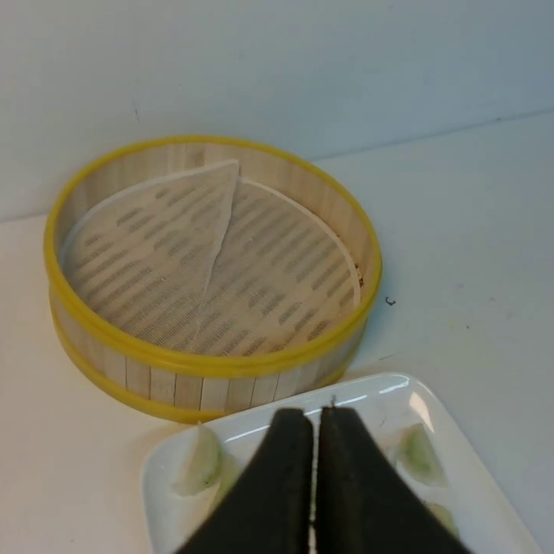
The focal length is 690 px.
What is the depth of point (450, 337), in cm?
60.4
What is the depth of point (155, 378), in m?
0.467
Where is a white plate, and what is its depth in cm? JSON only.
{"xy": [394, 402], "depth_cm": 53.0}
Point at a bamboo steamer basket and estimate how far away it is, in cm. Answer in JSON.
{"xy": [188, 385], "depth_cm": 46.9}
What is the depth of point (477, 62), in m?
0.763
